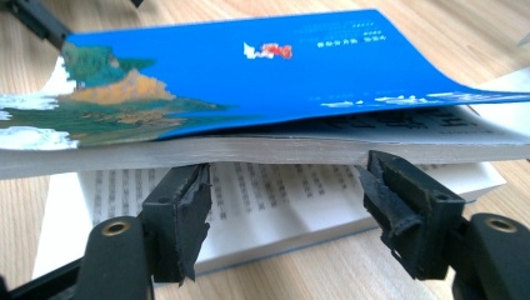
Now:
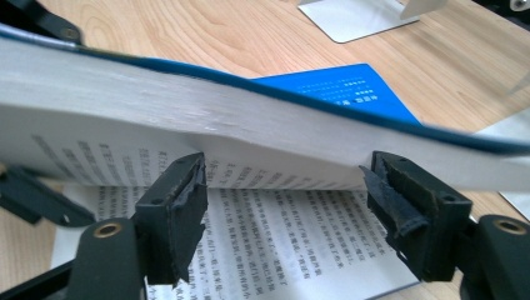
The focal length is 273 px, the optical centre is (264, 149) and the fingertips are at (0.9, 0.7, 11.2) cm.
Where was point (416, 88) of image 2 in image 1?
[425, 40]
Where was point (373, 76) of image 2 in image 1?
[382, 22]
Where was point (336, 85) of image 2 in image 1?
[344, 26]
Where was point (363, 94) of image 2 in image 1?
[371, 34]
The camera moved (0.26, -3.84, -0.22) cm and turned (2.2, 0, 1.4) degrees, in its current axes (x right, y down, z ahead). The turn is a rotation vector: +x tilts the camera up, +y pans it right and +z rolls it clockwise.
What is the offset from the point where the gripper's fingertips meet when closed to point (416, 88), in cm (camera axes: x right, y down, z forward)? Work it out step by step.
Same point in image 1: (425, 40)
Lens distortion: small
With the camera's turn undone = (425, 40) rotated by (-2.2, 0, -1.4) degrees = (420, 48)
Shift in y = 48 - 88 = -40 px
Pixels from centre = 48 - 149 = -101 px
Depth = (focal length * move down - pixels from centre * move ahead) / shift = (273 * (-3.84) - (-101) * (-0.22)) / (-40) = (-1048.32 - 22.22) / (-40) = -1070.54 / (-40) = 26.8 cm
Right of the camera ≈ 15.1 cm
Down from the camera ≈ -6.1 cm
From the fingertips = (right, down, depth) - fingertips = (15.1, -6.1, 26.8) - (0.9, 0.7, 11.2) = (14.2, -6.8, 15.6) cm
If I closed now, would that point be between the fingertips? no
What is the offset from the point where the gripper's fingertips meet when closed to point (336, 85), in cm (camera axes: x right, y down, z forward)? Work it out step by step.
Same point in image 1: (344, 26)
Lens distortion: small
With the camera's turn undone = (344, 26) rotated by (-2.2, 0, -1.4) degrees = (340, 37)
Shift in y = 37 - 85 = -48 px
Pixels from centre = 37 - 149 = -112 px
Depth = (focal length * move down - pixels from centre * move ahead) / shift = (273 * (-3.84) - (-112) * (-0.22)) / (-48) = (-1048.32 - 24.64) / (-48) = -1072.96 / (-48) = 22.4 cm
Right of the camera = (x - centre x) * depth / focal length = (336 - 264) * 22.4 / 273 = 5.9 cm
Down from the camera = (y - centre y) * depth / focal length = (85 - 149) * 22.4 / 273 = -5.3 cm
From the fingertips = (right, down, depth) - fingertips = (5.9, -5.3, 22.4) - (0.9, 0.7, 11.2) = (5.0, -6.0, 11.2) cm
If I closed now, would that point be between the fingertips? no
